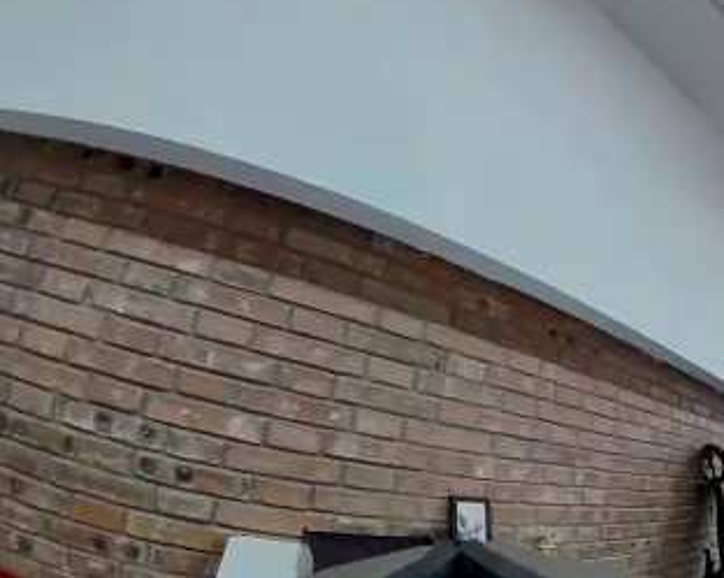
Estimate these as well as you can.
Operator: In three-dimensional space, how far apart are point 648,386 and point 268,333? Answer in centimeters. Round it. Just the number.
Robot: 124
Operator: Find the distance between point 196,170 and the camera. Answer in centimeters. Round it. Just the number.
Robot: 73
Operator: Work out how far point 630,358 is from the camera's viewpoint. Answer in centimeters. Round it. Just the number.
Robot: 95
